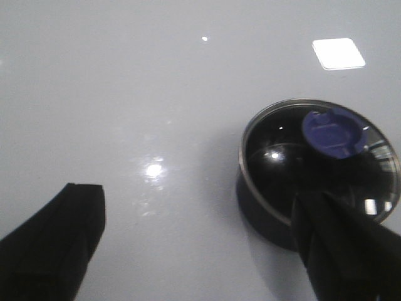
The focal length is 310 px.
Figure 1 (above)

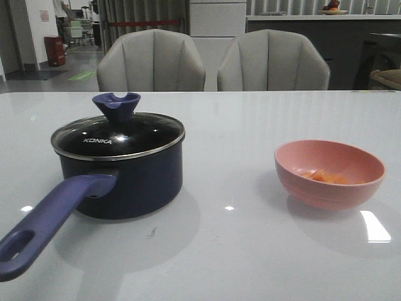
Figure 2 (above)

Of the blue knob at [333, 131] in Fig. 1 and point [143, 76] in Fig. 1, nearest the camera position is the blue knob at [333, 131] in Fig. 1.
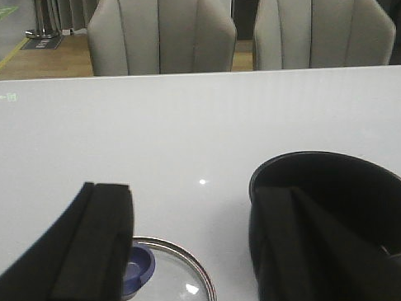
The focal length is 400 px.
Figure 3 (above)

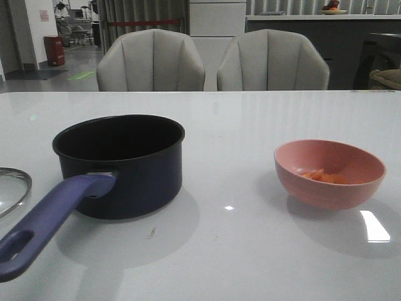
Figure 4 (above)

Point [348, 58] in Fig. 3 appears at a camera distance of 140.1 cm.
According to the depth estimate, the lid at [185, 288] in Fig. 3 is 42.2 cm from the camera.
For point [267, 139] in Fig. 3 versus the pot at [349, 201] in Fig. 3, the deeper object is point [267, 139] in Fig. 3.
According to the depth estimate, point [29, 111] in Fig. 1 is 48.3 cm from the camera.
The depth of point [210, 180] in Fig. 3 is 58.0 cm.
